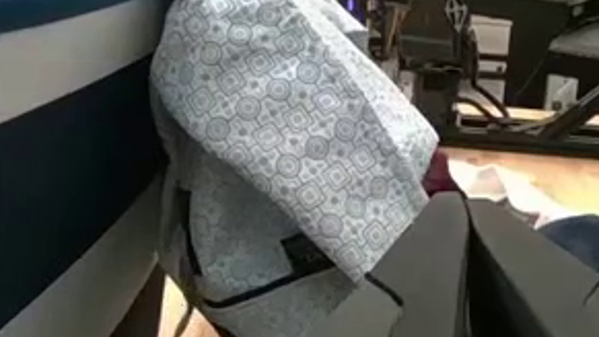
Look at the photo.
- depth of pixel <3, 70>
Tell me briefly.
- Maybe 17.3 cm.
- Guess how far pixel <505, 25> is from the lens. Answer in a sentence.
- That's 147.6 cm.
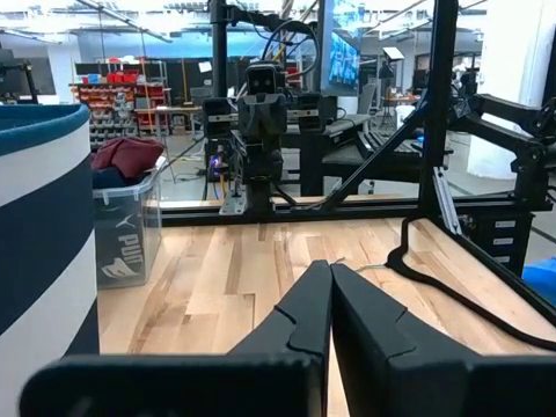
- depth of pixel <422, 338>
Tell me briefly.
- Maybe 6.2 cm.
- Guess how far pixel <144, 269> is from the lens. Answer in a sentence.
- That's 66.5 cm.
